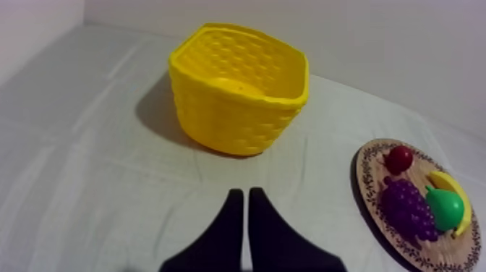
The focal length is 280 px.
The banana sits forty-six centimetres from the camera.
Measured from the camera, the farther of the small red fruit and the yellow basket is the yellow basket.
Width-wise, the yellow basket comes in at seventeen centimetres.
